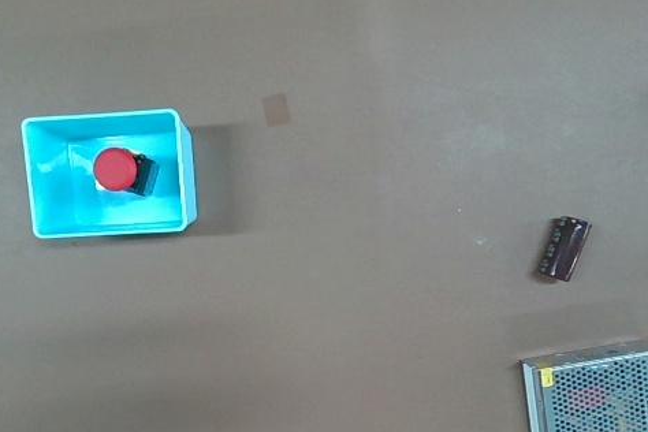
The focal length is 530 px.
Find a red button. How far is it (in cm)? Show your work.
Pixel: (114, 164)
Opposite edges: (93, 169), (136, 169)
Size in the image = 136 - 93 = 43 px
Physical size ≈ 3.9 cm
Depth = focal length * physical size / size in the image = 530 * 3.9 / 43 = 48.1 cm
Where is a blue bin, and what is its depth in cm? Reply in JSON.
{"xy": [71, 205], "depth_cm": 54.7}
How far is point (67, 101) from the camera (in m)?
0.540
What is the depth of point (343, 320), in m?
0.559
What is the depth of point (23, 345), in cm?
57.7
